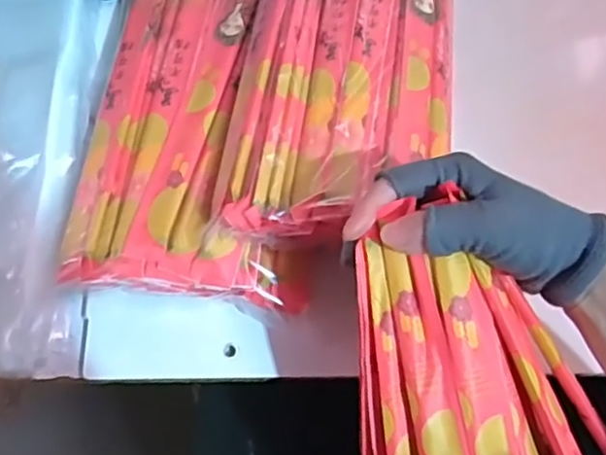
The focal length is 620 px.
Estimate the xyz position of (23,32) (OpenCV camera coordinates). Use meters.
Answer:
(-0.239, -0.167, 0.509)

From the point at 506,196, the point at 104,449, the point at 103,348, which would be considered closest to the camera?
the point at 506,196

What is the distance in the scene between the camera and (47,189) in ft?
1.533

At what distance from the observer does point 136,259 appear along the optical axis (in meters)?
0.417

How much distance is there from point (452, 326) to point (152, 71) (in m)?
0.294

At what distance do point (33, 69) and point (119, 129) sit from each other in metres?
0.112

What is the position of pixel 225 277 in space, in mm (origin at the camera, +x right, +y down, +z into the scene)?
(-52, 33, 414)

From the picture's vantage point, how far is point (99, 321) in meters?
0.446

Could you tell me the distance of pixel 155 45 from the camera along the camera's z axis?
480 mm

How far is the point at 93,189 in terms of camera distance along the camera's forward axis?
0.442 metres

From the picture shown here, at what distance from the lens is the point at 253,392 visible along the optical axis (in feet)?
1.544

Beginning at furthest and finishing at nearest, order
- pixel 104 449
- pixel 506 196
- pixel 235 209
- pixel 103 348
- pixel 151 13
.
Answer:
1. pixel 104 449
2. pixel 151 13
3. pixel 103 348
4. pixel 235 209
5. pixel 506 196

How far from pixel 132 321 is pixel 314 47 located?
0.787ft

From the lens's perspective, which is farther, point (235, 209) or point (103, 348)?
point (103, 348)

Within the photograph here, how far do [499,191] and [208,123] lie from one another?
21.6 cm

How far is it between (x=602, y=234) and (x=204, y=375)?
0.266 meters

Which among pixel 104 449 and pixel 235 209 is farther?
pixel 104 449

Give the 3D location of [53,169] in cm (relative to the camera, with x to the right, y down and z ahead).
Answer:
(-19.4, -4.5, 47.3)

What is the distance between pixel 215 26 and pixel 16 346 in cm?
28.1

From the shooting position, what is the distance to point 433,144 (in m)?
0.454

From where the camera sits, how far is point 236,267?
16.36 inches

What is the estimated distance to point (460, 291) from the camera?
338 mm

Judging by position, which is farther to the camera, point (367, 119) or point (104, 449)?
point (104, 449)
